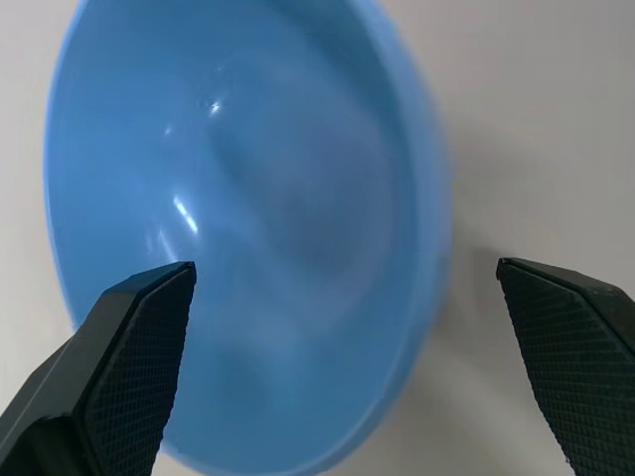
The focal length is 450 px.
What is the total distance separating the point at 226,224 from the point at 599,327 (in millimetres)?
120

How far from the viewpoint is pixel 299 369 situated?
13.9cm

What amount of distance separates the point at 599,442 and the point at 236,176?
12.5 cm

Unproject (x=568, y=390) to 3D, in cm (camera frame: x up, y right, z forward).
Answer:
(-2.7, 4.4, 7.9)

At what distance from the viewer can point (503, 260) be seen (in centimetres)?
10.1

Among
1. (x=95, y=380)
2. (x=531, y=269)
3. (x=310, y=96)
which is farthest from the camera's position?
(x=310, y=96)

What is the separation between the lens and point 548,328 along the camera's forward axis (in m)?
0.08

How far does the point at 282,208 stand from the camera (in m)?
0.15

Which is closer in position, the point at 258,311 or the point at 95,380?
the point at 95,380

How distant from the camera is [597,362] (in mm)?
72

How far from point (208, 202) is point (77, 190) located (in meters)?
0.05

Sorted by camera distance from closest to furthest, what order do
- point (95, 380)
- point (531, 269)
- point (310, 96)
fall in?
point (95, 380) < point (531, 269) < point (310, 96)

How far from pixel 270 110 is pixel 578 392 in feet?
0.37

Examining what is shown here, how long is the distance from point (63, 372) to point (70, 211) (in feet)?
0.36

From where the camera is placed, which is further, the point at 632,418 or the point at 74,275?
the point at 74,275

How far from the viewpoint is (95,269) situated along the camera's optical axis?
156 mm

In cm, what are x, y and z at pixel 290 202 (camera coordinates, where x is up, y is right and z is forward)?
(1.2, -0.9, 14.6)

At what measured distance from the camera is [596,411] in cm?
7.2

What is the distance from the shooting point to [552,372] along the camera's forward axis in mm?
84

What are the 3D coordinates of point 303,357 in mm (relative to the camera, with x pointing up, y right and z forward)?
(-37, -4, 141)

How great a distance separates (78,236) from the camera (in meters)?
0.16

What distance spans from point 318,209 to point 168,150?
0.06m

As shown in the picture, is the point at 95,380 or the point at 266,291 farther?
the point at 266,291
